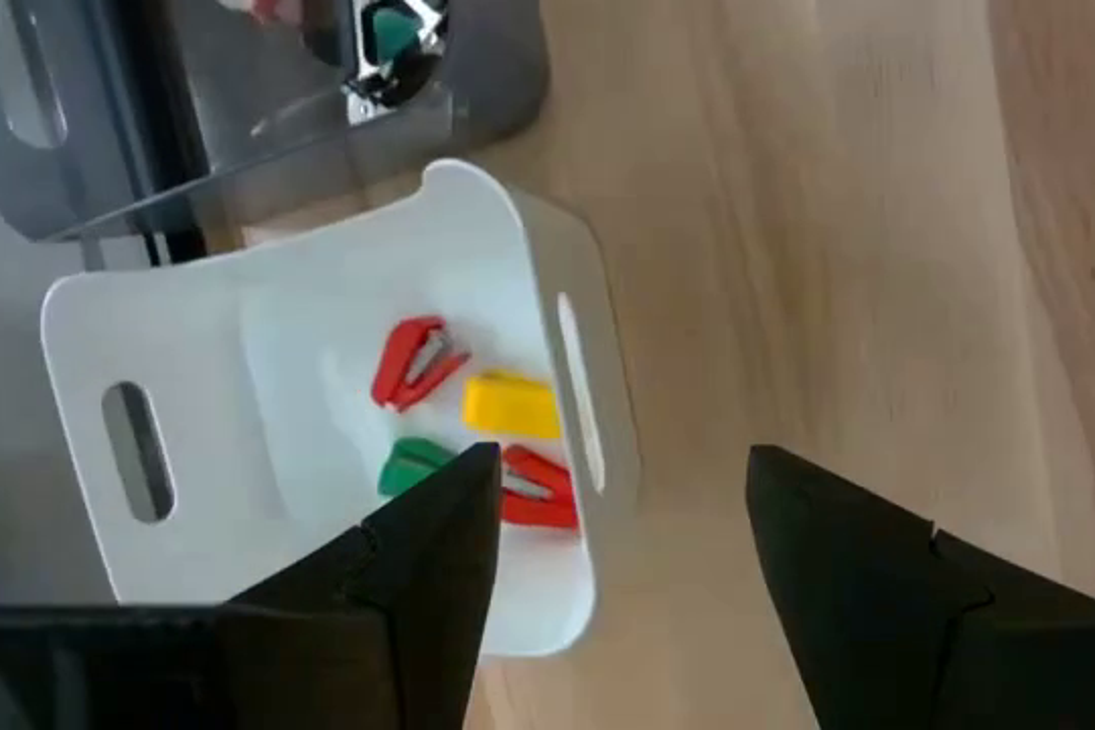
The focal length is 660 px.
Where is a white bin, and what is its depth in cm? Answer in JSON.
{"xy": [244, 333], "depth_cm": 29.4}
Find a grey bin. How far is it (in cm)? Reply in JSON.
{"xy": [159, 74], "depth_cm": 28.4}
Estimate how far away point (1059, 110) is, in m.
0.183
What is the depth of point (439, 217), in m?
0.238
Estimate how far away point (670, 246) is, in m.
0.228
